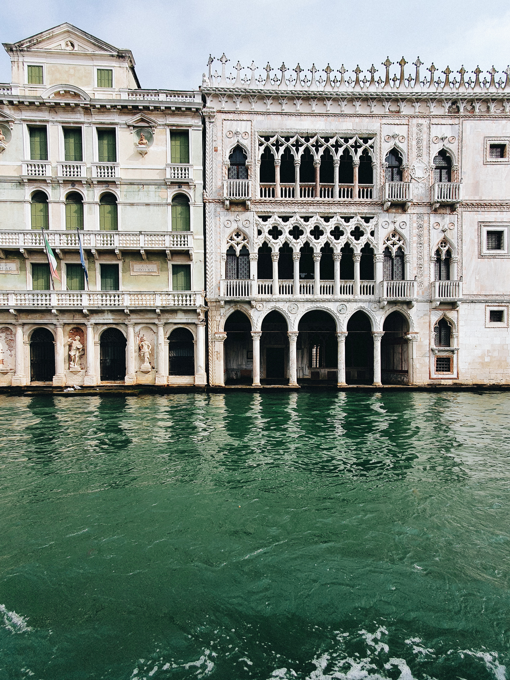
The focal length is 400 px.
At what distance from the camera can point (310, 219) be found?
2189cm

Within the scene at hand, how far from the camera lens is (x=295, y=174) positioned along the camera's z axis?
73.8ft

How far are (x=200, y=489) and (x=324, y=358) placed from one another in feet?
62.0

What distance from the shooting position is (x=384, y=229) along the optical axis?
22.0m

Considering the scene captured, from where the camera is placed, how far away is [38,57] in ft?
67.9

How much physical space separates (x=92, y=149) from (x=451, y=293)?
68.3 ft

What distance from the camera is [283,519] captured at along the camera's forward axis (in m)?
6.50

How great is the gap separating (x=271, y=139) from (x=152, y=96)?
6737 mm

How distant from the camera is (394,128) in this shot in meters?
22.0

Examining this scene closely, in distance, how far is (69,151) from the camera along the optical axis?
70.8ft

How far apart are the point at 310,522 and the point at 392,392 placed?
15.5 metres

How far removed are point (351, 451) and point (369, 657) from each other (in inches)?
262

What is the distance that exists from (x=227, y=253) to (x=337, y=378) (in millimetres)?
10077

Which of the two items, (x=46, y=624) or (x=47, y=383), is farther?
(x=47, y=383)

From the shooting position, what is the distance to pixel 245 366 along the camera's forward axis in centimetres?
2542

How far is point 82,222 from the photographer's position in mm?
21641

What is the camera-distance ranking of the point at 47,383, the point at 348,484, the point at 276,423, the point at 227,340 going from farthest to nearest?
the point at 227,340 > the point at 47,383 > the point at 276,423 > the point at 348,484

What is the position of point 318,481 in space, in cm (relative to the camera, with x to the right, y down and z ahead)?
(130, 288, 816)

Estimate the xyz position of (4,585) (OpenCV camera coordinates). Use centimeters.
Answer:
(-304, 297, 485)

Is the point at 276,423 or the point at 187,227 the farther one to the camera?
the point at 187,227

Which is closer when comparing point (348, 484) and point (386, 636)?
point (386, 636)

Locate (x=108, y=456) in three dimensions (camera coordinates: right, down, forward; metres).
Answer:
(-3.63, 2.88, 9.95)

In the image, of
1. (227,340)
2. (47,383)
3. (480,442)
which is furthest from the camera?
(227,340)
